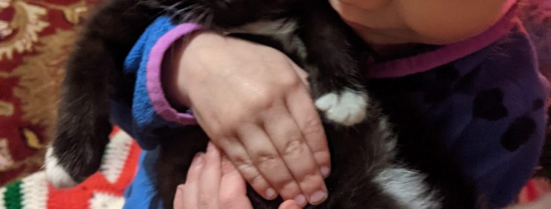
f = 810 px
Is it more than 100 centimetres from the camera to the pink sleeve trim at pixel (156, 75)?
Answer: No
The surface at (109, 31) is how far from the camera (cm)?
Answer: Depth: 55.7 centimetres.
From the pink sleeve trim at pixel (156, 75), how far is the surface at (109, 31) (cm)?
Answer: I'd say 5.2 centimetres.
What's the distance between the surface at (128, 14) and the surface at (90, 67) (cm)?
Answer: Roughly 4.5 centimetres in a straight line.
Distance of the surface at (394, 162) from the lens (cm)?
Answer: Maybe 55.4 centimetres.
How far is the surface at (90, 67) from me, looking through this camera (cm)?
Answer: 54.8 centimetres, roughly.
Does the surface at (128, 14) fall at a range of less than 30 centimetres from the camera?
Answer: No
